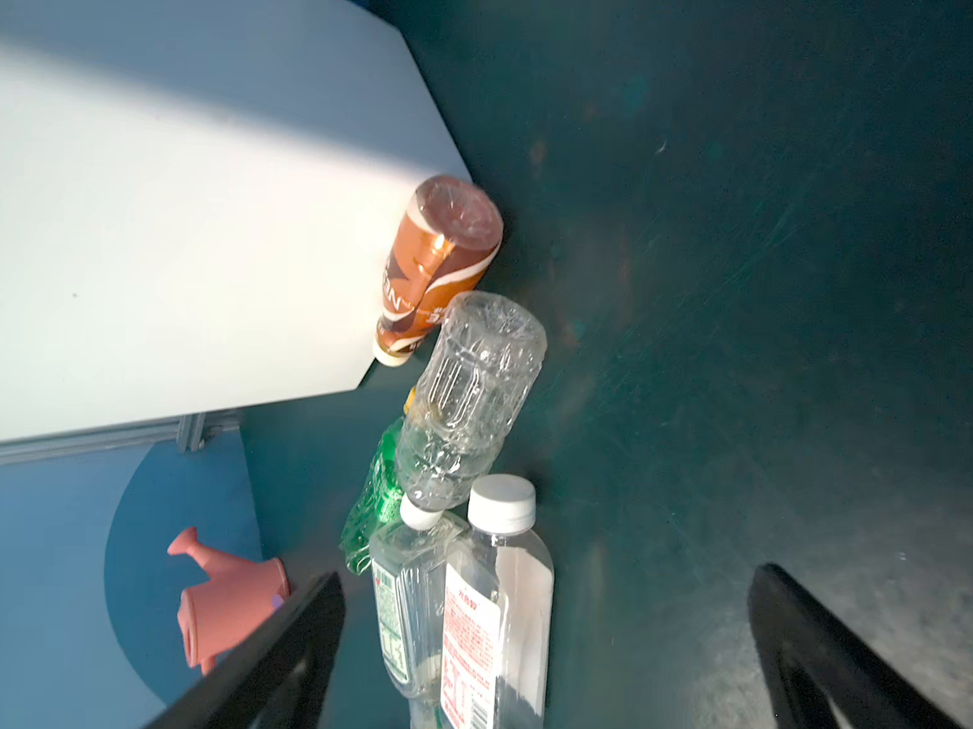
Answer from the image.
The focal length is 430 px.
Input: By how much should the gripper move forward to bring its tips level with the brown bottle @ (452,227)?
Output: ~185 mm
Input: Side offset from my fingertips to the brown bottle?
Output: left: 43 mm
